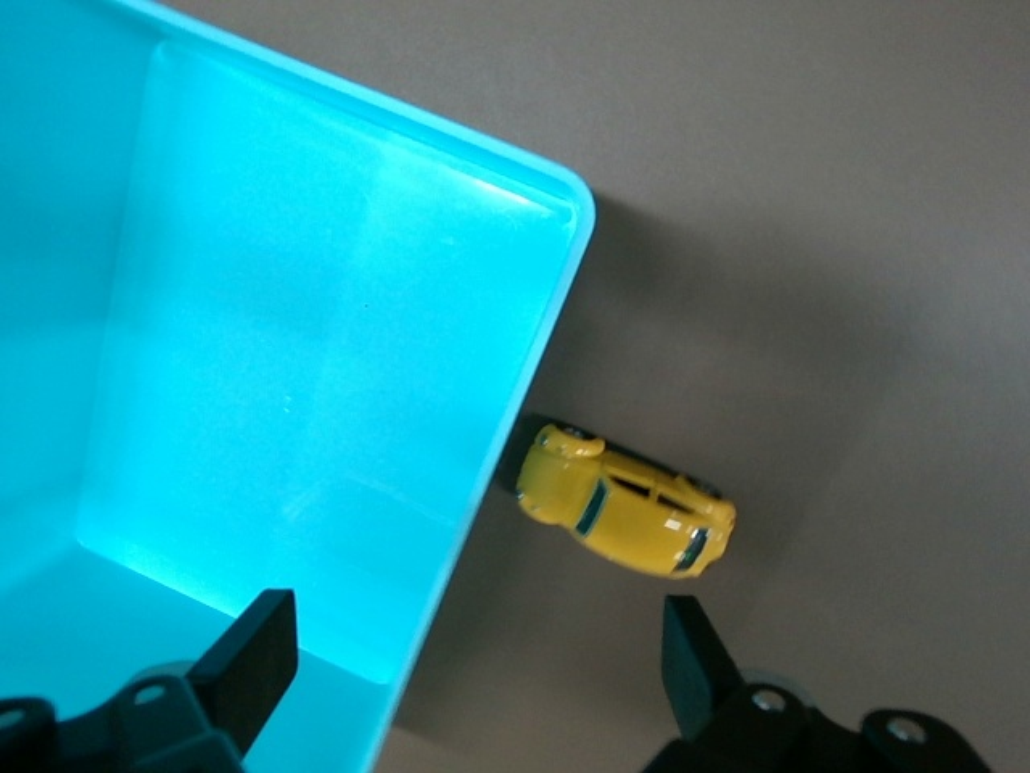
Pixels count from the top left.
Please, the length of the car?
0.105 m.

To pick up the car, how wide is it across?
0.052 m.

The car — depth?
0.284 m.

